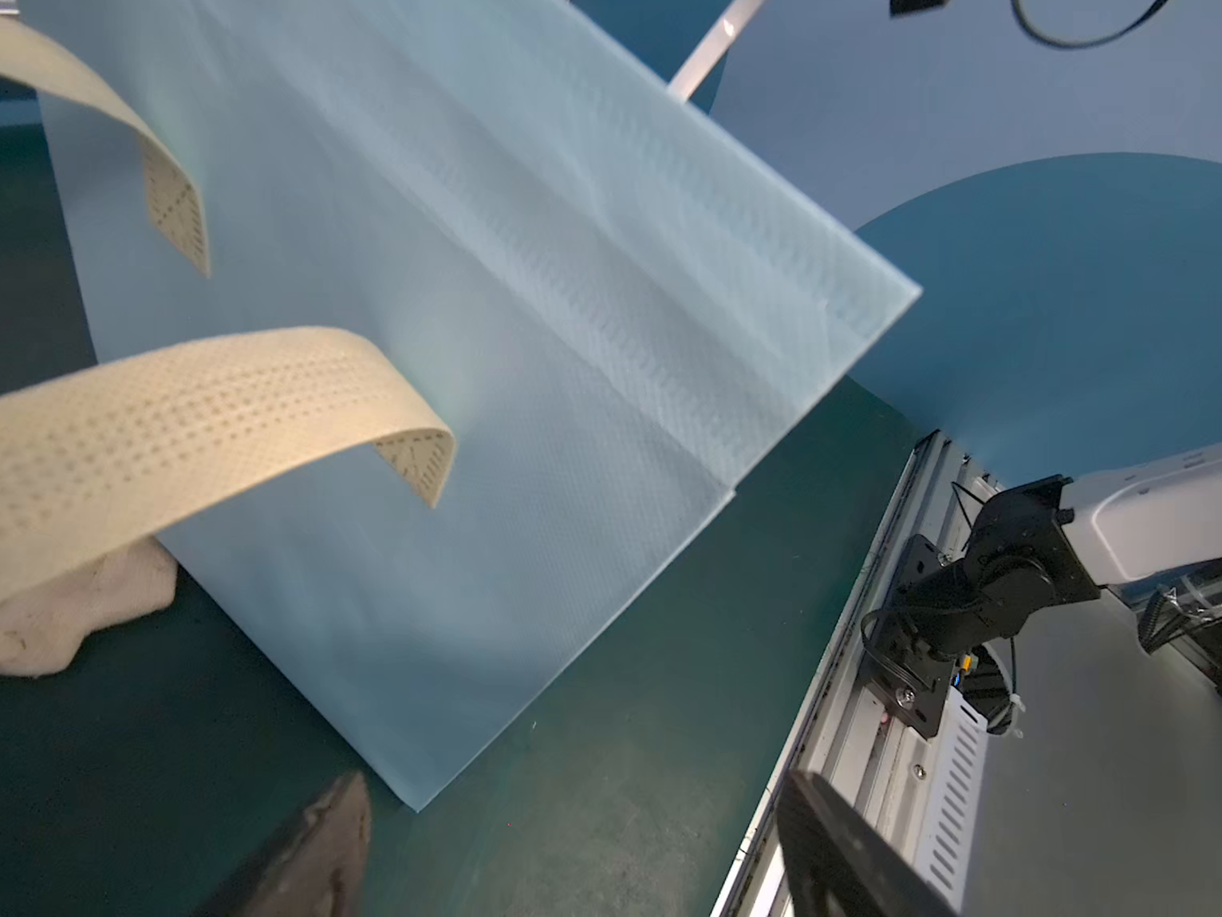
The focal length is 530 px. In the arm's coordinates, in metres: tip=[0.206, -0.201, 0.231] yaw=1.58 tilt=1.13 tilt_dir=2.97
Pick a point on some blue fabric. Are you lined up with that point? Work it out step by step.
Blue fabric: pixel (468, 190)
Spot straight below the gripper: (423, 853)
Gap right in the picture ≈ -0.038 m, after correcting for the viewing angle (in raw pixels, the point is right of the landing spot)
Gap up in the picture ≈ 0.079 m
Picture right, in the arm's axes = (cos(yaw), sin(yaw)) = (cos(1.58), sin(1.58)) = (-0.009, 1.000)
Picture up, in the arm's axes = (-sin(yaw), cos(yaw)) = (-1.000, -0.009)
Move = gap right * picture right + gap up * picture up = -0.038 * (-0.009, 1.000) + 0.079 * (-1.000, -0.009) = (-0.079, -0.039) m
New position = tip + move = (0.206, -0.201) + (-0.079, -0.039) = (0.127, -0.240) m
Distance to move = sqrt((-0.079)^2 + (-0.039)^2) = 0.088 m
Lined up (within 0.02 m)? 0.088 >= 0.02, so no
